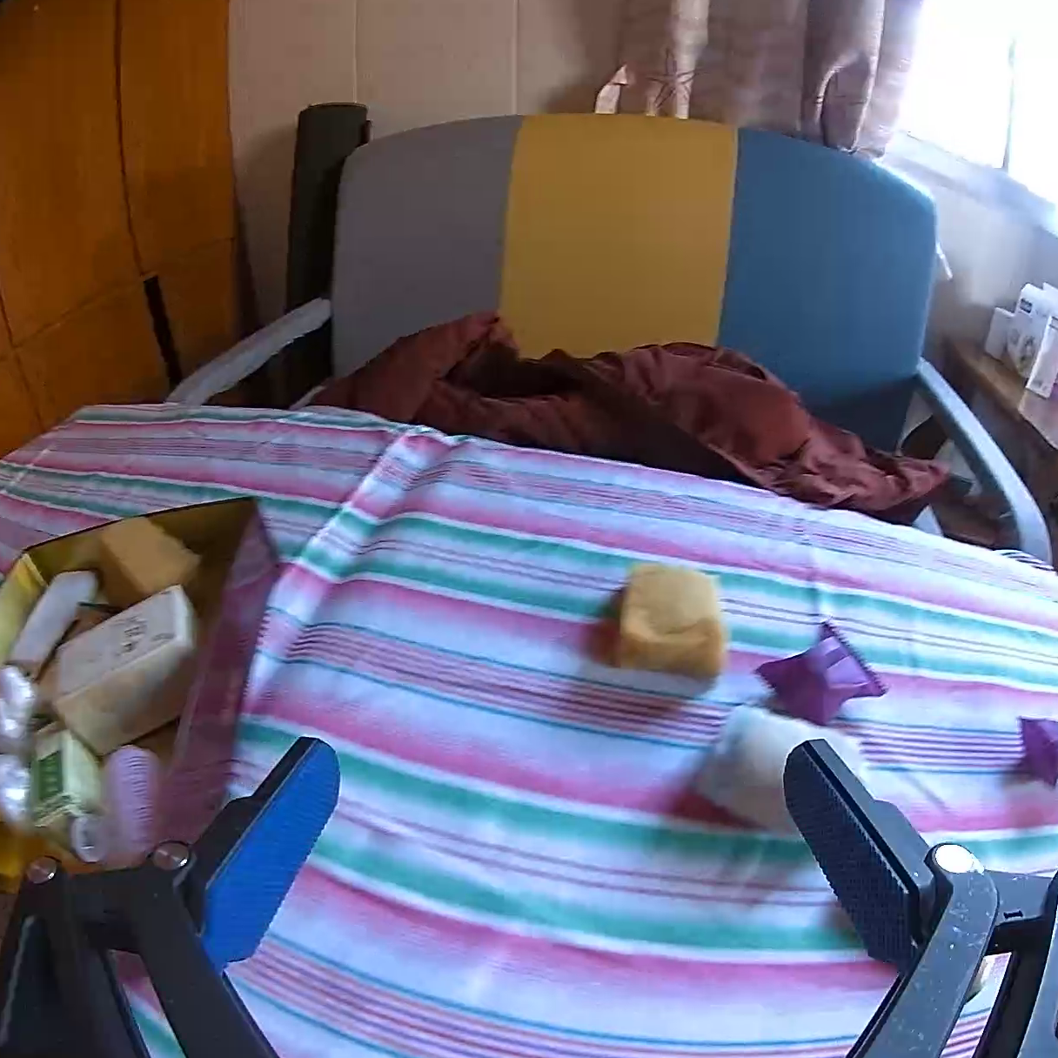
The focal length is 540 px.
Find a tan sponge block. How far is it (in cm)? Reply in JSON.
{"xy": [668, 624], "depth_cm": 27.8}
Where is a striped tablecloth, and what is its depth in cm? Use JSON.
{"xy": [529, 854], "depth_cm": 21.8}
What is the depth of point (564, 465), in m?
0.43
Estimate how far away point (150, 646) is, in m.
0.22
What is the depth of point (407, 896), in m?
0.20
